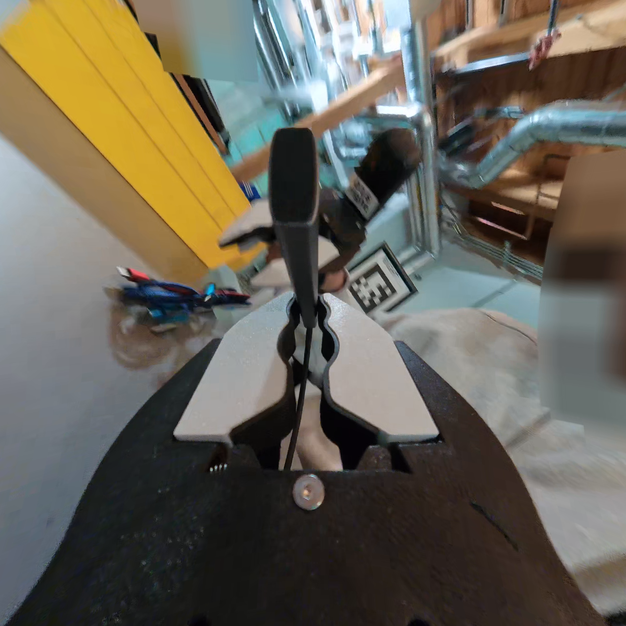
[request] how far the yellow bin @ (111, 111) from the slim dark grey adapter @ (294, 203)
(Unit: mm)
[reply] The distance is about 326 millimetres.
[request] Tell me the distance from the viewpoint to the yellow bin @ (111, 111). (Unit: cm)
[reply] Depth: 25.3 centimetres.
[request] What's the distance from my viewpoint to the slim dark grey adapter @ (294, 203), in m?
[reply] The camera is 0.052 metres from the slim dark grey adapter @ (294, 203).
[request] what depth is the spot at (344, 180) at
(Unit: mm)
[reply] Close to 4376 millimetres.
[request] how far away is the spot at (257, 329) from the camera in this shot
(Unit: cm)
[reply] 9.9 centimetres.
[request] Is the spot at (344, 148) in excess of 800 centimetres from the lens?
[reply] nope
